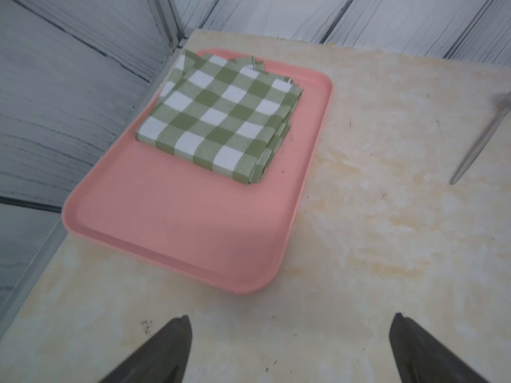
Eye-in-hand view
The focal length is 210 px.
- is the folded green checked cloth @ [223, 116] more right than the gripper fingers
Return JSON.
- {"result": false}
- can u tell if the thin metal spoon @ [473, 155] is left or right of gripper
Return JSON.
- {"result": "right"}
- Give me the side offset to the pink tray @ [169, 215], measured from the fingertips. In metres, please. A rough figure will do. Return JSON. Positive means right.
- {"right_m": -0.11}
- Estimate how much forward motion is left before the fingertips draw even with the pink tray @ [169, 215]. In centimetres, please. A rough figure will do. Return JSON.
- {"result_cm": 12}
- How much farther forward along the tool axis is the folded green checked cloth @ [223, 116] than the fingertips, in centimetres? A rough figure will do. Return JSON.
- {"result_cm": 21}
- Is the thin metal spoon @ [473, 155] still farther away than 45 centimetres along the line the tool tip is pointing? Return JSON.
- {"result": false}
